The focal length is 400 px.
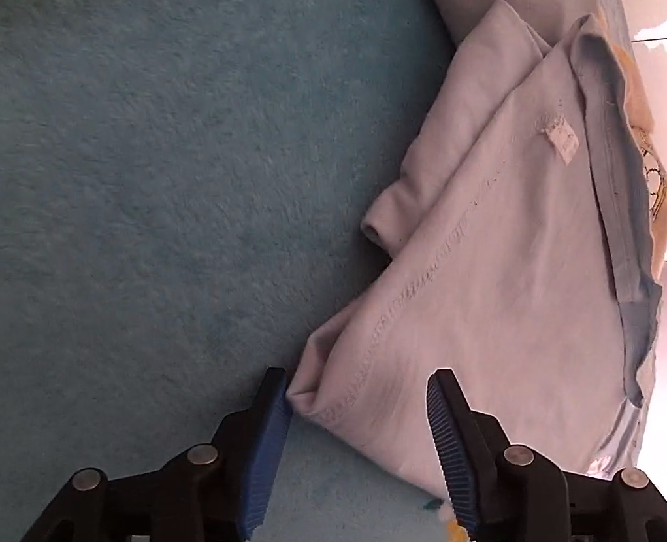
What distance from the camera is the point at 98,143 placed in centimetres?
7.6

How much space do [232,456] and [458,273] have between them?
9.9 centimetres

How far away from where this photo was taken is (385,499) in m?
0.15

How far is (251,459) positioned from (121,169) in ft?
0.23

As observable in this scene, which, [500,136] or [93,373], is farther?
[500,136]

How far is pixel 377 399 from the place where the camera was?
0.403 ft

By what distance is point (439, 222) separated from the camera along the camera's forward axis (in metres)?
0.13

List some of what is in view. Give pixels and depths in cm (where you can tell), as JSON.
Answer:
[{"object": "teal blanket", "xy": [88, 172], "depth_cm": 7.5}, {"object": "pale blue shirt", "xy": [513, 284]}]

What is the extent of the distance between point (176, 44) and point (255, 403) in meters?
0.10

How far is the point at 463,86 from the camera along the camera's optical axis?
0.14m

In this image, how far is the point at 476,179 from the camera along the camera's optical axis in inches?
5.42

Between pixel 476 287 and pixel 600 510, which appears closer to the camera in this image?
pixel 600 510

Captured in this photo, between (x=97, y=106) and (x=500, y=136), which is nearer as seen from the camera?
(x=97, y=106)

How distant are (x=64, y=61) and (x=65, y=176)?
0.03 m

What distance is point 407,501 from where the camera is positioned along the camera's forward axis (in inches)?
6.42

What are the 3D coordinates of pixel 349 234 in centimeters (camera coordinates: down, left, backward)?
(-1.2, -0.5, -12.9)

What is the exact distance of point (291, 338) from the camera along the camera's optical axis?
0.381ft

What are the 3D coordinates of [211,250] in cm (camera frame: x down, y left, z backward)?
(-0.5, 3.0, -9.7)
